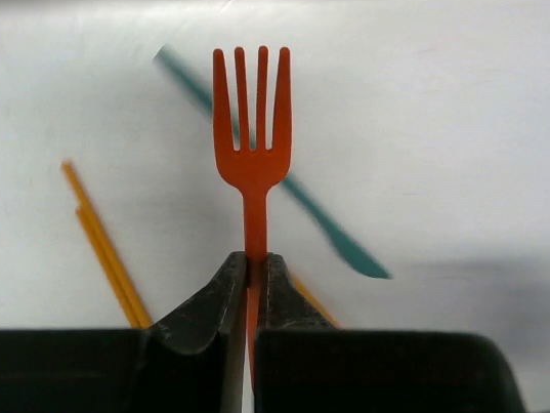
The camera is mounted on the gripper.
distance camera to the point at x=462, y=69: 21.4 centimeters
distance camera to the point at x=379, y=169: 22.8 centimeters
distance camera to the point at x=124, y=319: 23.4 centimeters
